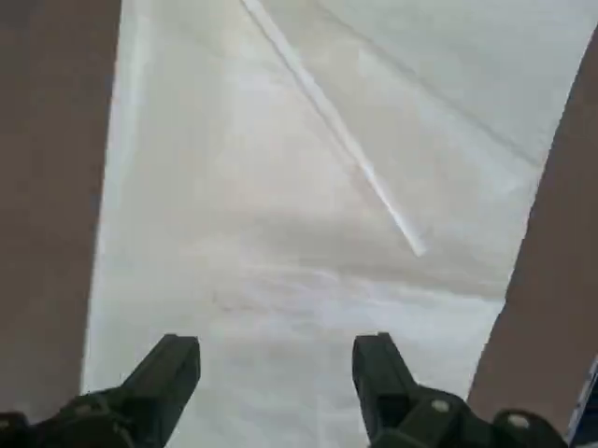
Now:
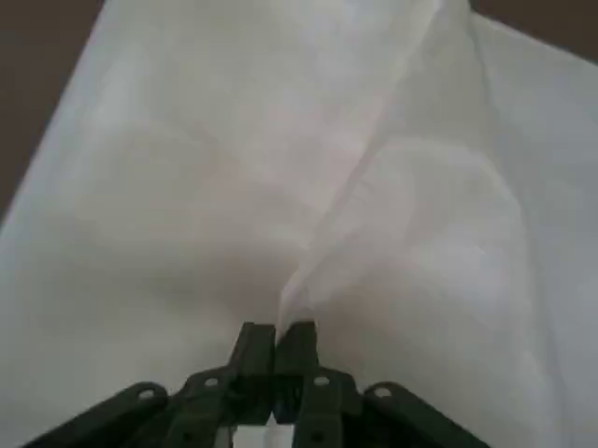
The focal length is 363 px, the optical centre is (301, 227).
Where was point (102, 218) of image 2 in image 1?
[164, 102]
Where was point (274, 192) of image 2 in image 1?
[250, 64]
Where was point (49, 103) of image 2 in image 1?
[115, 45]
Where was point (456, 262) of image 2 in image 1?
[352, 78]
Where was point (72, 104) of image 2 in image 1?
[128, 42]
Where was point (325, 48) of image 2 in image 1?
out of view
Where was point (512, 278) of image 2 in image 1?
[382, 79]
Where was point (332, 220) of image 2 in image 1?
[283, 72]
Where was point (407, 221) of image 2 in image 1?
[322, 62]
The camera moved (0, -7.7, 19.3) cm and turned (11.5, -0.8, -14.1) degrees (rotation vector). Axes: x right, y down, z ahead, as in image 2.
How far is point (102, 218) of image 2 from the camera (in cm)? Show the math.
In image 1: (164, 102)
Lens distortion: small
With the camera's turn undone = (164, 102) rotated by (-11.5, 0.8, 14.1) degrees = (201, 152)
Disparity in x = 201 − 102 = 99 px
Pixels from centre = 201 − 301 = -100 px
Depth = (focal length × move right − pixels from centre × move ahead) / disparity = (363 × 0 − (-100) × 19.3) / 99 = (0 − (-1930)) / 99 = 1930 / 99 = 19.5 cm
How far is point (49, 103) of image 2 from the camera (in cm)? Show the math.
In image 1: (115, 45)
Lens distortion: small
With the camera's turn undone = (115, 45) rotated by (-11.5, 0.8, 14.1) degrees = (173, 95)
Disparity in x = 173 − 49 = 124 px
Pixels from centre = 173 − 301 = -128 px
Depth = (focal length × move right − pixels from centre × move ahead) / disparity = (363 × 0 − (-128) × 19.3) / 124 = (0 − (-2470.4)) / 124 = 2470.4 / 124 = 19.9 cm
